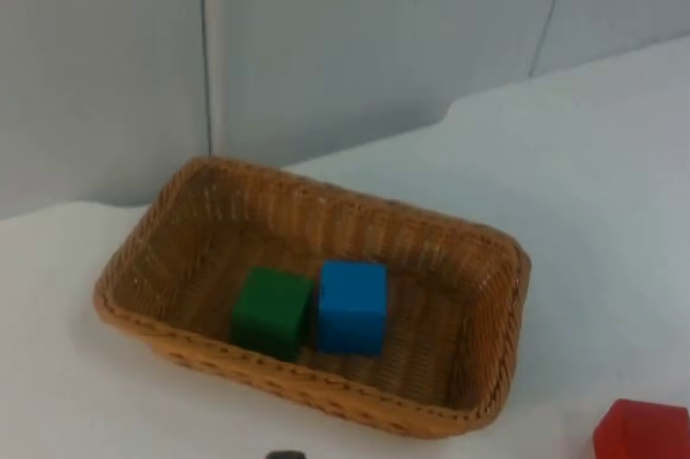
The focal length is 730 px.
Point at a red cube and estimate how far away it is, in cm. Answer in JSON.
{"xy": [645, 448], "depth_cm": 48.7}
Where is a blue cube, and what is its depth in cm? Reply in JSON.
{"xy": [351, 305], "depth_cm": 52.6}
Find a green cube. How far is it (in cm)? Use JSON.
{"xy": [272, 310], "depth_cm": 51.8}
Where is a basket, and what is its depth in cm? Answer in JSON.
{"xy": [484, 346], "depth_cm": 54.0}
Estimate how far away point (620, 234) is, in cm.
70.1
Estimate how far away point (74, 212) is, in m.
0.65
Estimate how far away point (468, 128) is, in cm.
78.9
